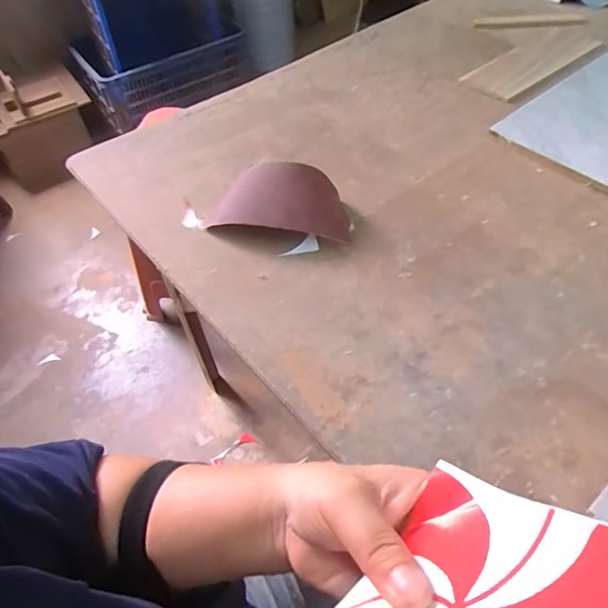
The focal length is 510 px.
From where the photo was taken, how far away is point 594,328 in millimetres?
547

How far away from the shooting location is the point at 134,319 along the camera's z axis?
4.781 feet

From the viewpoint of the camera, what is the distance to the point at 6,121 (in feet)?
5.910

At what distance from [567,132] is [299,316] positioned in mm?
490

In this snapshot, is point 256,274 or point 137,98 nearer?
point 256,274

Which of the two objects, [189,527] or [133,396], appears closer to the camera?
[189,527]

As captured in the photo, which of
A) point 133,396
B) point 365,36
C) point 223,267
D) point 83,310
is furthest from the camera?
point 83,310

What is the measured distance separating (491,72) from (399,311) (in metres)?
0.557

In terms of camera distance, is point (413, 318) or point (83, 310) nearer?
point (413, 318)

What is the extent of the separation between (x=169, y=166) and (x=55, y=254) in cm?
114.9

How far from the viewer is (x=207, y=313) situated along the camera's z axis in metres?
0.589

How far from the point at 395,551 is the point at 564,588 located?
0.061 meters

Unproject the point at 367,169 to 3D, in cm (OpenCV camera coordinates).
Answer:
(9.5, -20.0, 75.6)

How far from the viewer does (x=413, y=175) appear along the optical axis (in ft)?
2.360

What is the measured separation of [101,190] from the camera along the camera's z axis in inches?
30.01

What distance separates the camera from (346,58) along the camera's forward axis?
0.949 meters

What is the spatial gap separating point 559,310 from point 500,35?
65.1 cm

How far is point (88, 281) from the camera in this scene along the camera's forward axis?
162.5 centimetres

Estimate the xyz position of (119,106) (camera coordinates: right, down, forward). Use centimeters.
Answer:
(-68.7, -73.7, 189.7)

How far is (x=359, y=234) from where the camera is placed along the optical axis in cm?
65.8

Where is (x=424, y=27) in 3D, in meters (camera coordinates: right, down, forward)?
(0.243, -0.557, 1.028)

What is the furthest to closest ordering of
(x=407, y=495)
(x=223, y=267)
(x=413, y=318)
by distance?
(x=223, y=267)
(x=413, y=318)
(x=407, y=495)

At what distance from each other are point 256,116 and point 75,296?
37.89 inches
